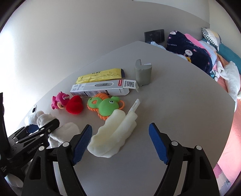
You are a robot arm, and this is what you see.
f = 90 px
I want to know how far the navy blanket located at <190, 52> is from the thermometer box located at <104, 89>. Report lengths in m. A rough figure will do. Approximately 0.45 m.
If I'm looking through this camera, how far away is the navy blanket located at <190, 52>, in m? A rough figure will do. Approximately 0.31 m.
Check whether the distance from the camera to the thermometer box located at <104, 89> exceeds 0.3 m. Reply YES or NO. NO.
